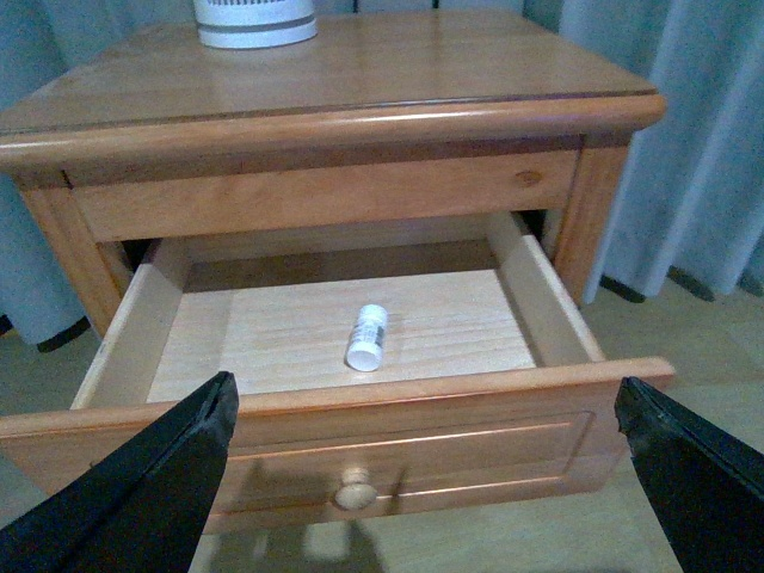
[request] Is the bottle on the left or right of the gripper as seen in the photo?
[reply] left
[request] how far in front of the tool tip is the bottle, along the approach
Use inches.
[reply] 10.0 inches
